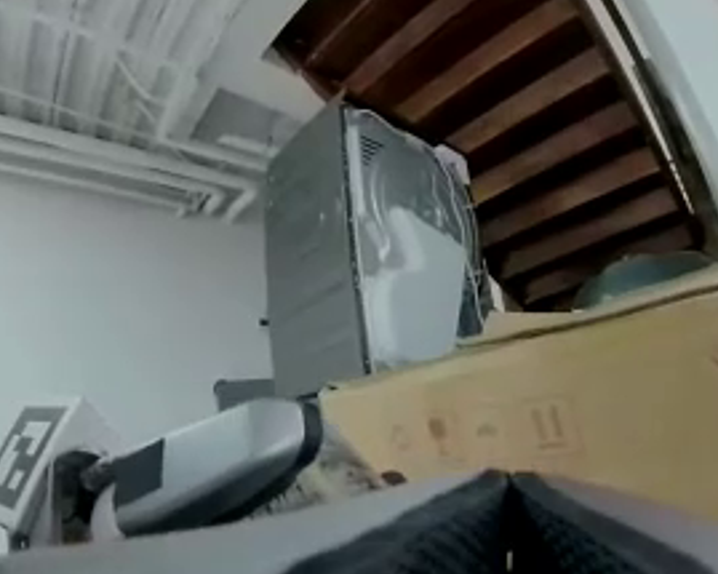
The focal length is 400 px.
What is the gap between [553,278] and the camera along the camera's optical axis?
2.365 meters

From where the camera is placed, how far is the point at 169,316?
2.634 meters

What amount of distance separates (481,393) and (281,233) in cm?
114.4

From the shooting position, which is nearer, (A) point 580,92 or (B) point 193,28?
(A) point 580,92

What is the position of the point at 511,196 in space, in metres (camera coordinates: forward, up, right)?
(2.083, 0.512, 0.818)

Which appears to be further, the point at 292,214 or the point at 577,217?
the point at 577,217

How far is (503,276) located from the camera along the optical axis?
2.465 meters

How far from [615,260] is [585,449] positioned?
2.276 meters

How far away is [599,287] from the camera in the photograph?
3.658 ft

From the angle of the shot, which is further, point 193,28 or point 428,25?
point 193,28

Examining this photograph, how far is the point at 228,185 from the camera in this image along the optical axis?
265.2cm

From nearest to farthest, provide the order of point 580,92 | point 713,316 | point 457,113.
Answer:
point 713,316 → point 580,92 → point 457,113

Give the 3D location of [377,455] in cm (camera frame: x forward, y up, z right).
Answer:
(47.7, -20.1, 1.5)

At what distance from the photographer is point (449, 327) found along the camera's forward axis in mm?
1109

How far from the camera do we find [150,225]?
107.27 inches

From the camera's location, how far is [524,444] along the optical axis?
30.5 centimetres

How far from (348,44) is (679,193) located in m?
1.807

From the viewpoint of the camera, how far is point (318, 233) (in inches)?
47.32

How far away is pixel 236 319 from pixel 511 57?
7.657 feet

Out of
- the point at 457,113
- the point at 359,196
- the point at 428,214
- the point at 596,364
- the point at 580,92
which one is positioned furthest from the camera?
the point at 457,113

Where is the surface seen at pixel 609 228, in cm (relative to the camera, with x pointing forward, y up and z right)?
(188.2, 32.9, 134.5)

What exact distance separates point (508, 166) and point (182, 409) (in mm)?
2345

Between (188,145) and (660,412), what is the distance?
8.408 feet
